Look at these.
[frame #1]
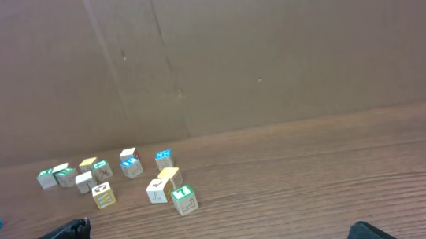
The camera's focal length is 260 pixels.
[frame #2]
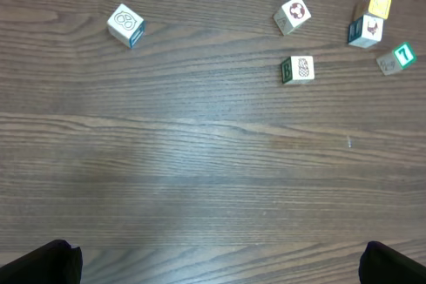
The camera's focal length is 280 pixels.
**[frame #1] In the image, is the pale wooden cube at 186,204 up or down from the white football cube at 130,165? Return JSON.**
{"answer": "down"}

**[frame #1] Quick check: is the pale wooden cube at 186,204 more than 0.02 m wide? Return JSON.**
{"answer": true}

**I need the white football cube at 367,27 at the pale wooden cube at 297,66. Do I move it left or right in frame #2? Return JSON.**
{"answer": "left"}

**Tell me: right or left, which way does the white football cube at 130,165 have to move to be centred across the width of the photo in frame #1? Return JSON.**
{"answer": "right"}

